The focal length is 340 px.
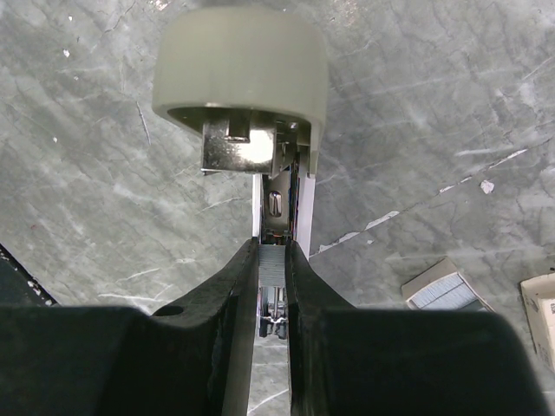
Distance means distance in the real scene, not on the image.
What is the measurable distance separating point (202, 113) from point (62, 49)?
0.141 metres

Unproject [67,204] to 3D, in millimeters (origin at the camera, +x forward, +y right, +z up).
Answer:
(191, -122, 1)

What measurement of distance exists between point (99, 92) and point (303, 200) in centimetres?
11.4

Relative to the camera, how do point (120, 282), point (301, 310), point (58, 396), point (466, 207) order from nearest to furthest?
point (58, 396), point (301, 310), point (466, 207), point (120, 282)

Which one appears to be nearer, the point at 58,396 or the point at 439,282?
the point at 58,396

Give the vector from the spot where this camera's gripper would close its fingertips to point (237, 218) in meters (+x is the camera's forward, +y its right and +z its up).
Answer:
(0.033, -0.019, 0.012)

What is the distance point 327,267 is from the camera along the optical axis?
188mm

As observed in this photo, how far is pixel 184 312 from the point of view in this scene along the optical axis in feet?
0.240

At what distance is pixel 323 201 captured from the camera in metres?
0.173

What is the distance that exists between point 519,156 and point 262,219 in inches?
4.77

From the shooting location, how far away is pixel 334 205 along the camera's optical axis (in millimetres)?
174

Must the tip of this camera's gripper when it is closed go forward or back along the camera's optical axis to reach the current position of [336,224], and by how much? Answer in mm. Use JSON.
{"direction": "forward", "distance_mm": 28}

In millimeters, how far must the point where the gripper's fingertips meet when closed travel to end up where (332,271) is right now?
54

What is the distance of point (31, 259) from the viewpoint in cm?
20.9

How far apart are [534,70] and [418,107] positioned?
0.048m

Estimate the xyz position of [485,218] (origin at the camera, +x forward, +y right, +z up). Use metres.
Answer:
(0.168, 0.100, -0.006)

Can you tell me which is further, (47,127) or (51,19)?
(47,127)

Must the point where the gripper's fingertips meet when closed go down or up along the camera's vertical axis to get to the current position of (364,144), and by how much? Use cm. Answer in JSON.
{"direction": "up", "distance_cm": 4.8}

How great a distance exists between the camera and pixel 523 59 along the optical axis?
0.140m

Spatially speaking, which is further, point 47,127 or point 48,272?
point 48,272

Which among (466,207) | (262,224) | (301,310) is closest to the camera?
(301,310)

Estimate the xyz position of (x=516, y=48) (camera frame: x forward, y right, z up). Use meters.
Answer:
(0.139, 0.096, 0.065)

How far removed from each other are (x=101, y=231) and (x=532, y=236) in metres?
0.230

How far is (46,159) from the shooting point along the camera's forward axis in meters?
0.182

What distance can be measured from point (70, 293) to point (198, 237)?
100 millimetres

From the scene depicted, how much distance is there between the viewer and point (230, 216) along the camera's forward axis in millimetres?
182

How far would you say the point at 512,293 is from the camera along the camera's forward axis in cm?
18.2
